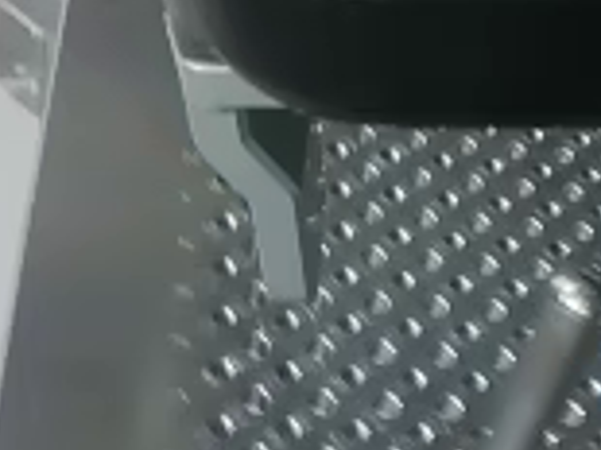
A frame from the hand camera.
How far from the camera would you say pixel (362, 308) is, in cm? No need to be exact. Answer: 39 cm.
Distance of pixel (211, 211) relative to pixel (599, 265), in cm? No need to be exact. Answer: 14 cm.
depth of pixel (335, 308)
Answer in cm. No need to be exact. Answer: 39 cm.
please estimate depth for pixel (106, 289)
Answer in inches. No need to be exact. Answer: 15 in.
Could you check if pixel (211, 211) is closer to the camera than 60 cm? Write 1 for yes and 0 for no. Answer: 1
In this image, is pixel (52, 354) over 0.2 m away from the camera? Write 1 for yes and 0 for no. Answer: 1
